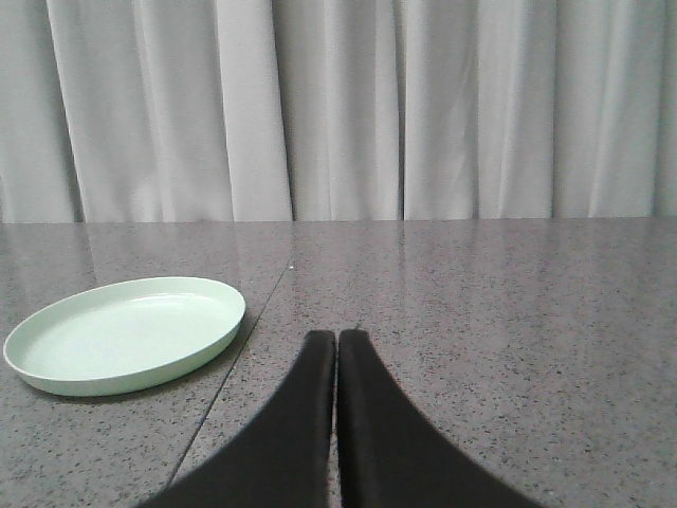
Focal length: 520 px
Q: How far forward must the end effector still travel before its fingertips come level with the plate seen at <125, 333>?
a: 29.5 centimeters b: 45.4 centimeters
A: a
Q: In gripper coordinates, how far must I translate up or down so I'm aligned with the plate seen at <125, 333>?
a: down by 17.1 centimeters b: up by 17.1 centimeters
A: a
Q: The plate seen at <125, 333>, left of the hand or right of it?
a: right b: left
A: b
